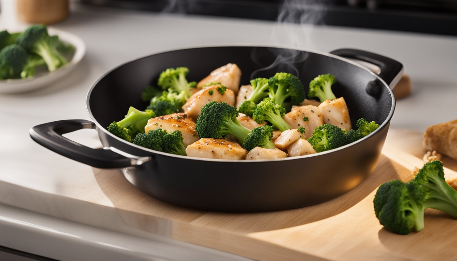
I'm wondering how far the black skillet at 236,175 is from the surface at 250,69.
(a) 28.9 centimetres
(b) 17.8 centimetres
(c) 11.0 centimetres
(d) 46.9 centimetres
a
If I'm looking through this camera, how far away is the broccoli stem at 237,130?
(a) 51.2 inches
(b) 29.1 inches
b
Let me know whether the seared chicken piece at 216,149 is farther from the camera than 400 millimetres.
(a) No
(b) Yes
b
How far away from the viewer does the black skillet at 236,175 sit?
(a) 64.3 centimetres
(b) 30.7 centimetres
a
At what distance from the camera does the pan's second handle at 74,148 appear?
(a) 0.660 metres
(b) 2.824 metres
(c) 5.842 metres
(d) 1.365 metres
a
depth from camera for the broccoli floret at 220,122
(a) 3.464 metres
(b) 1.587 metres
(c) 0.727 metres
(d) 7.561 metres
c
